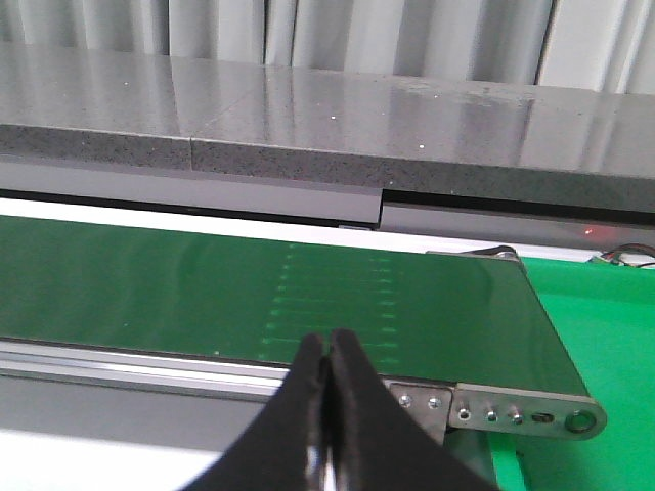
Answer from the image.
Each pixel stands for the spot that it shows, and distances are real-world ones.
Kindly provide the distance between the point at (161, 212) and the point at (653, 306).
21.3 inches.

farther from camera: the point at (161, 212) than the point at (457, 398)? (Y/N)
Y.

What depth would a depth sensor at the camera report for the point at (493, 296)?
14.0 inches.

